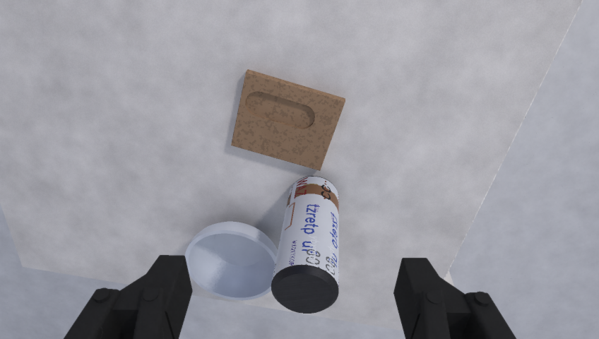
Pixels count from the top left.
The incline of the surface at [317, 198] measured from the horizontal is 90 deg.
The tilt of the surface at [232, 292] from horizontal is 85 deg.
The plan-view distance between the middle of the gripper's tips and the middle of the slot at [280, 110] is 46 millimetres.
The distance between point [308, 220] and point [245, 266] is 170 millimetres.
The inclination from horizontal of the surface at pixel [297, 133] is 0 deg.
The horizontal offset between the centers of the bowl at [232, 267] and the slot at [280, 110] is 183 millimetres.
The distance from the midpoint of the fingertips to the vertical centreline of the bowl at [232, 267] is 223 millimetres.
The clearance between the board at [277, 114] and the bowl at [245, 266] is 82 millimetres.
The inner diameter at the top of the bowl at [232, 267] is 98 millimetres.
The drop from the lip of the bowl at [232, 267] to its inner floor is 32 millimetres.
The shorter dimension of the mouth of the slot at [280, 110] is 25 millimetres.
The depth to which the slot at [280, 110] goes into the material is 4 millimetres.
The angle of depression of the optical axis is 58 deg.
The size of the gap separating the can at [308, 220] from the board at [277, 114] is 9 millimetres.
